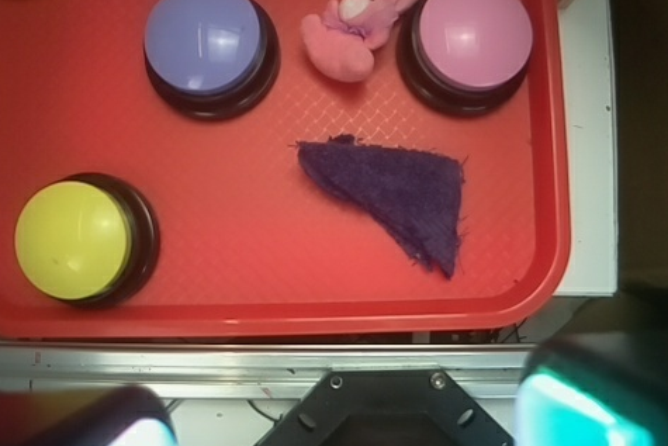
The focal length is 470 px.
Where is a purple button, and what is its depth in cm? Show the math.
Pixel: (208, 44)
Opposite edges: (144, 49), (276, 49)
Span in pixels = 276 - 144 = 132 px
True span: about 8.0 cm
Depth = focal length * true span / span in pixels = 470 * 8.0 / 132 = 28.5 cm
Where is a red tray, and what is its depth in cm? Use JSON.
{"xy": [260, 284], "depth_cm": 30.0}
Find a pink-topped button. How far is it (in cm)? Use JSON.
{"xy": [470, 41], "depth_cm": 28.2}
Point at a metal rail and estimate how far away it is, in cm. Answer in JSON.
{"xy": [206, 356], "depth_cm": 28.6}
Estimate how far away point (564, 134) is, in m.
0.301
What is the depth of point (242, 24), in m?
0.273
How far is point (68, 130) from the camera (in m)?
0.303
